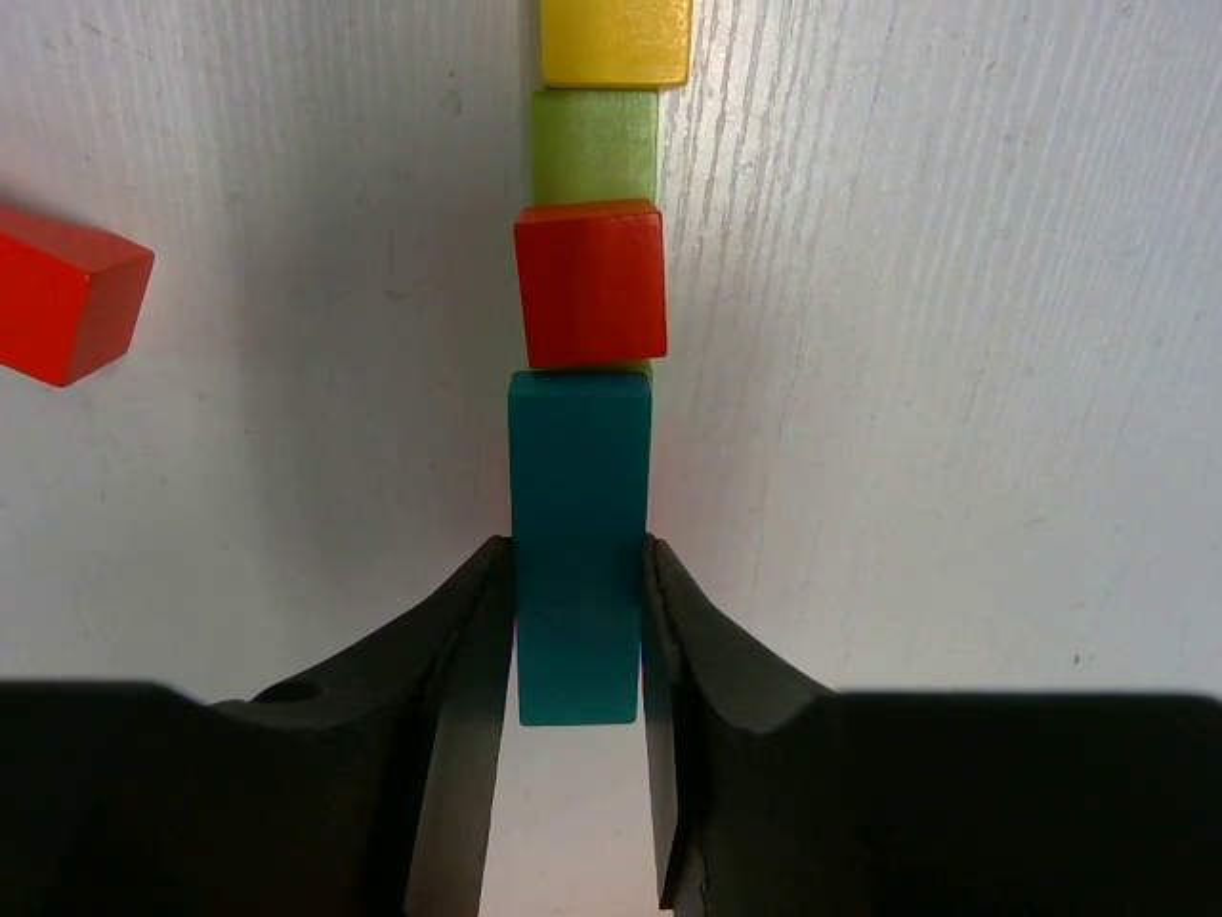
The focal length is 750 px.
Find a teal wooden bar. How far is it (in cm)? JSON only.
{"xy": [577, 459], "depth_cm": 13.6}
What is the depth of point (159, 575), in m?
0.189
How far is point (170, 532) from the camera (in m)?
0.184
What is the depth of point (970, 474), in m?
0.189
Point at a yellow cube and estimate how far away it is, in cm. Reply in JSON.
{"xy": [615, 39], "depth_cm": 12.3}
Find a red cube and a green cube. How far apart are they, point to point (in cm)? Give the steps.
Red cube: at (590, 283), depth ~ 12.8 cm
Green cube: at (594, 146), depth ~ 13.9 cm
Gap across the image ~ 2.9 cm
Depth gap = 13.9 - 12.8 = 1.1 cm
Straight-line distance = sqrt(gap across the image**2 + depth gap**2) = sqrt(2.9**2 + 1.1**2) = 3.1 cm
